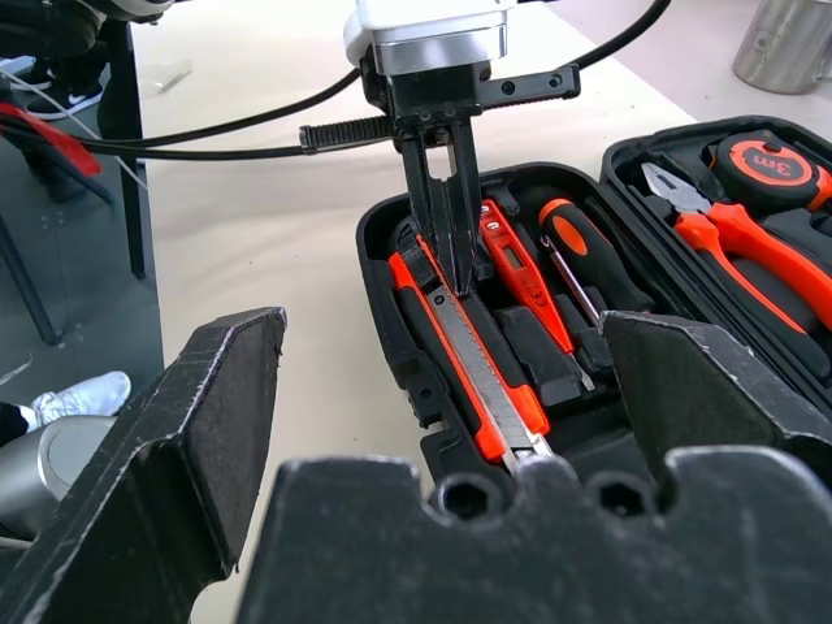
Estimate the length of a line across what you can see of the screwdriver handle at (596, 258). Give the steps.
Actual size ~ 2.3 cm
Edge pixels: (576, 274), (612, 246)
Apparent size = sqrt((612 - 576)**2 + (274 - 246)**2) = 46 px
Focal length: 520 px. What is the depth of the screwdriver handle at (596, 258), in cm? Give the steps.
Distance from the camera = focal length * actual size / apparent size = 520 * 2.3 / 46 = 26.0 cm
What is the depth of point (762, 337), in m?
0.221
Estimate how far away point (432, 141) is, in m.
0.219
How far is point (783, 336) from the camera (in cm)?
22.1
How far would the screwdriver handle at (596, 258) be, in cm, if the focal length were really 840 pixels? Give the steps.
Distance from the camera = focal length * actual size / apparent size = 840 * 2.3 / 46 = 42.0 cm
